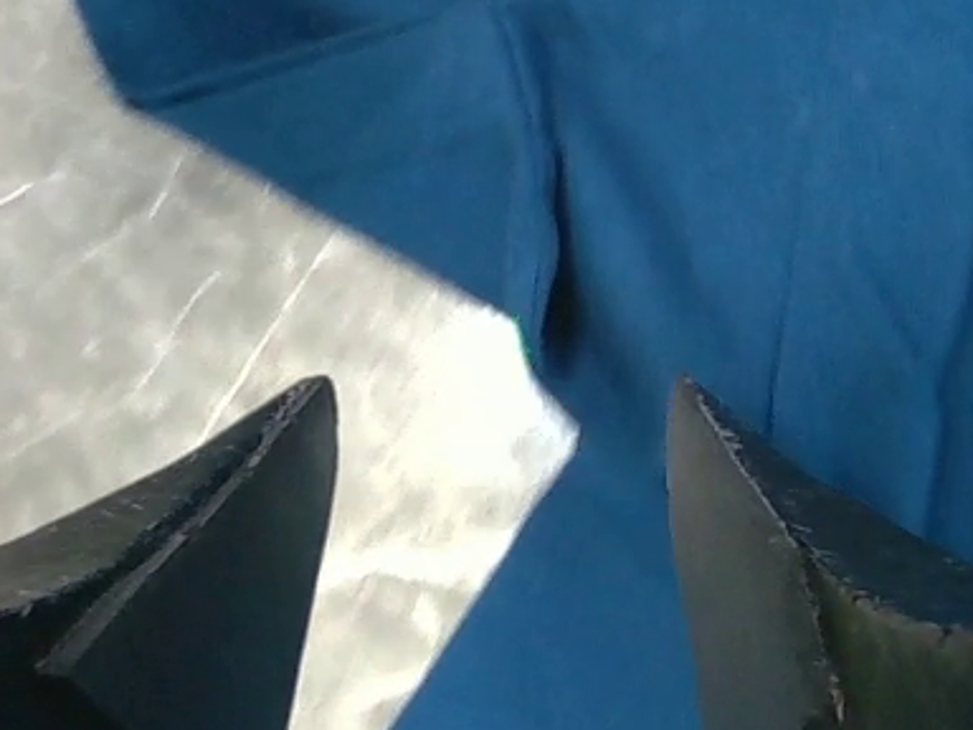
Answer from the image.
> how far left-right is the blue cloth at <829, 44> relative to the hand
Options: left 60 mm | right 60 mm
right 60 mm
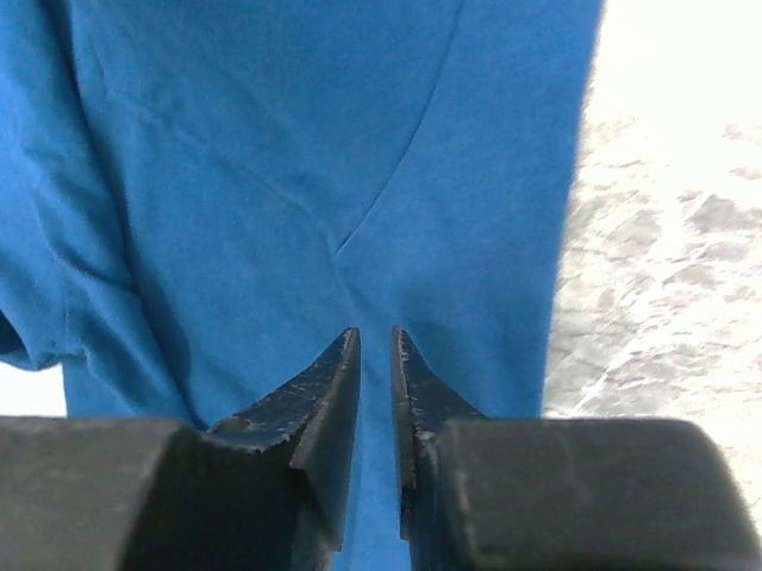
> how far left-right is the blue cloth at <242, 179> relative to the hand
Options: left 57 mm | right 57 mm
left 57 mm
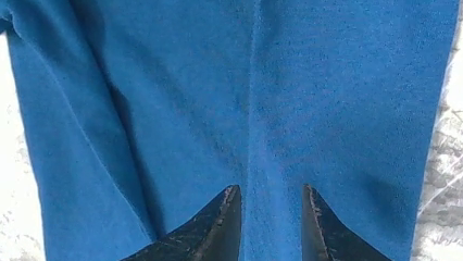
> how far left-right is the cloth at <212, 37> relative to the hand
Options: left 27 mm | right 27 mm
left 27 mm
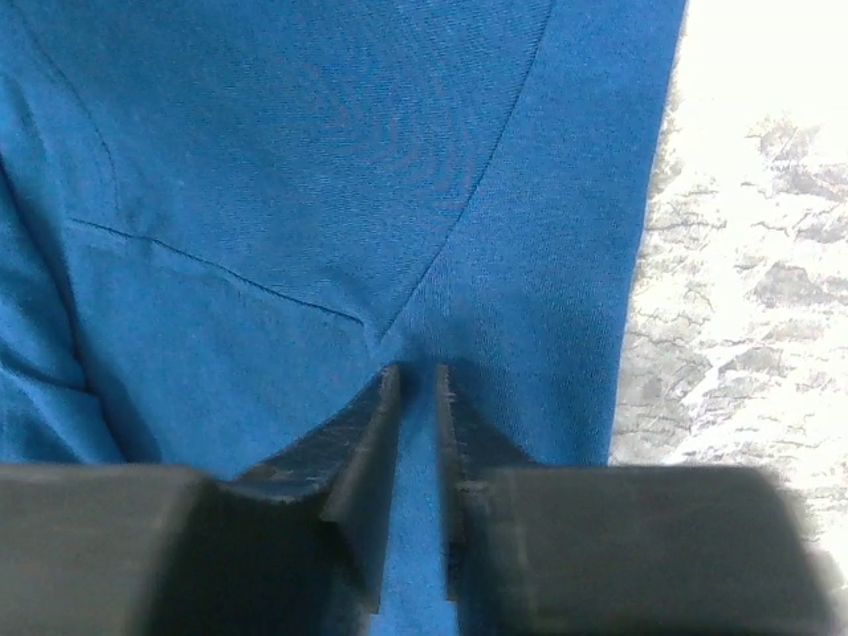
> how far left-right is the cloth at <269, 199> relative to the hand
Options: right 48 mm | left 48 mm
left 48 mm
